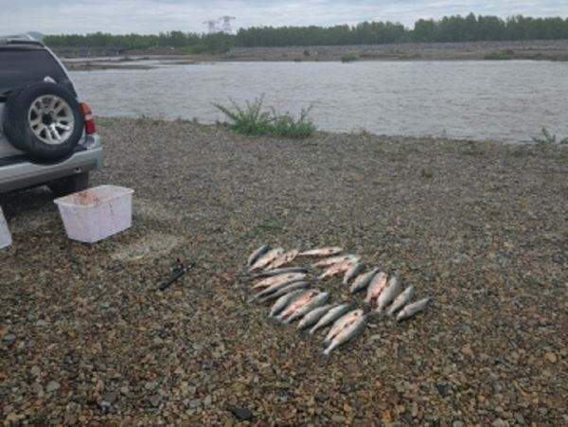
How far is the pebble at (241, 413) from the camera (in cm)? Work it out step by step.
Edges: (229, 410), (253, 416)
True span ≈ 16.0 cm
Span in the image = √((253 − 229)² + (416 − 410)²) = 25 px
Focal length ≈ 510 px
Distance = focal length × true span ÷ span in the image = 510 × 16.0 ÷ 25 = 326.4 cm
